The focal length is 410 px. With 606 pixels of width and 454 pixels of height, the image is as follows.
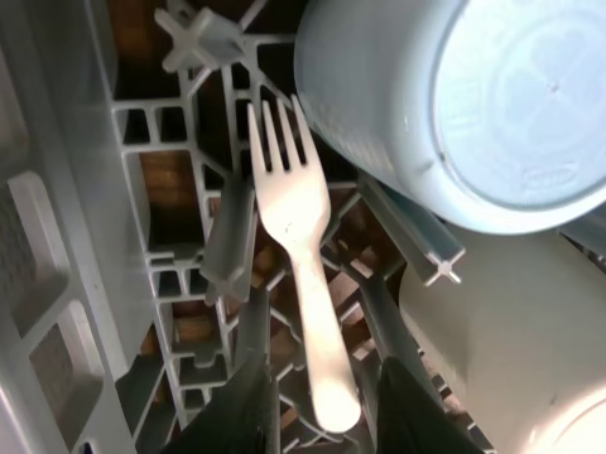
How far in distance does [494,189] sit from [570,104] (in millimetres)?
18

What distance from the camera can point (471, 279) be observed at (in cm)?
14.0

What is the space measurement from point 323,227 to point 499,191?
83mm

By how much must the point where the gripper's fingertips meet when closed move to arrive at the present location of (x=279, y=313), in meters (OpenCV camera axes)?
(-0.014, 0.006, 0.097)

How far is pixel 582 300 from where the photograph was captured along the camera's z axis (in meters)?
0.11

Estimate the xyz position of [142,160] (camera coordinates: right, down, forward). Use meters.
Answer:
(-0.066, -0.027, 0.170)

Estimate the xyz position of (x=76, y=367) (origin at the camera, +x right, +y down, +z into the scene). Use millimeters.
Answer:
(-70, 43, 128)

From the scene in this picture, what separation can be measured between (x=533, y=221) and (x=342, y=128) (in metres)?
0.05

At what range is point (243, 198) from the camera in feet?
0.46

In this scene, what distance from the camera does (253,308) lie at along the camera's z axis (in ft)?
0.57

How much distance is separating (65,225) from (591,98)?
0.13 metres

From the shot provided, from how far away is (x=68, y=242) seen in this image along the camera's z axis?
12.0 centimetres

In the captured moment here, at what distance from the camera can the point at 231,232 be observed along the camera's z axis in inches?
4.54

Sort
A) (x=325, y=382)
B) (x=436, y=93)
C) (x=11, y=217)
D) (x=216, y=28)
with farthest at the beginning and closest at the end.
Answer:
1. (x=325, y=382)
2. (x=11, y=217)
3. (x=216, y=28)
4. (x=436, y=93)

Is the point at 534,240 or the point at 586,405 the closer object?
the point at 586,405

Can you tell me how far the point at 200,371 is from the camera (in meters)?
0.20

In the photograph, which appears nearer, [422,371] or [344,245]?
[422,371]

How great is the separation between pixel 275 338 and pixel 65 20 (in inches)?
6.23

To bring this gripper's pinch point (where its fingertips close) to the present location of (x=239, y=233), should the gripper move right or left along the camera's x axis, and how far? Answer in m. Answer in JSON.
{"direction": "left", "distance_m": 0.021}

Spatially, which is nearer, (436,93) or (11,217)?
(436,93)

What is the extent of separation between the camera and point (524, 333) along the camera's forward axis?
115 millimetres

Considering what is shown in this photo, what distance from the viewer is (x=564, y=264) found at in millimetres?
128

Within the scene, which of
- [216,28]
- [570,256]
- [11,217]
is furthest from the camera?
[570,256]

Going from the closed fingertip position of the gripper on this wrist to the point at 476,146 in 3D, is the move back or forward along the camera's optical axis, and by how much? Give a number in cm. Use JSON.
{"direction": "back", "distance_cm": 2.6}

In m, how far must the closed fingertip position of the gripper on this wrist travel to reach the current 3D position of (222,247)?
0.04

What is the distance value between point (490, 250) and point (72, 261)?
0.14 metres

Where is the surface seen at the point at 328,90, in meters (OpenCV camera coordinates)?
(0.007, -0.035, 0.104)
